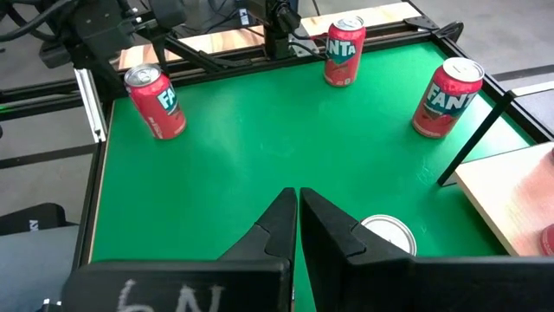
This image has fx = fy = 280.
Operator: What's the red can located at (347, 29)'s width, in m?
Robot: 0.062 metres, roughly.
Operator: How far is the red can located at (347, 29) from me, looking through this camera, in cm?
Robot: It's 47.2 centimetres away.
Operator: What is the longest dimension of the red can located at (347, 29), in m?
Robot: I'd say 0.121 metres.
